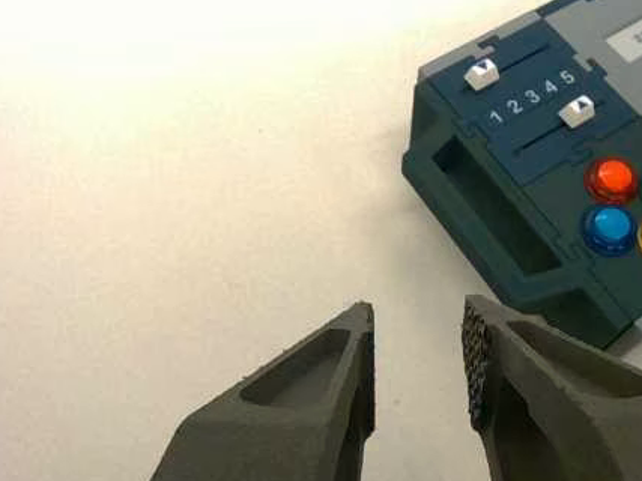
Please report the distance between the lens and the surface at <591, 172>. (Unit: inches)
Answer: 15.0 inches
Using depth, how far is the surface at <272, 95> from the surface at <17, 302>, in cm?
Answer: 24.4 centimeters
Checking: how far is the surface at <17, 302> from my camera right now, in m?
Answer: 0.476 meters
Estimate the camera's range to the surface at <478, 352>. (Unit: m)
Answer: 0.123 meters
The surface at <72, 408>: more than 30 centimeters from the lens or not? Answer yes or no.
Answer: Yes
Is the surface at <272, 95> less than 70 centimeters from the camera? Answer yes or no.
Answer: Yes
